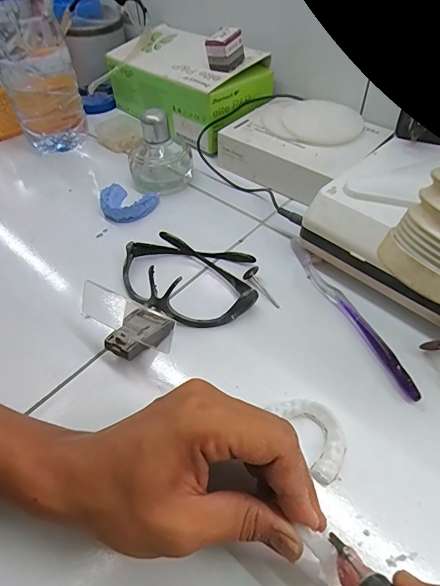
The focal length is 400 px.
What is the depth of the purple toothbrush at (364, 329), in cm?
34.3
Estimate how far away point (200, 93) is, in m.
0.509
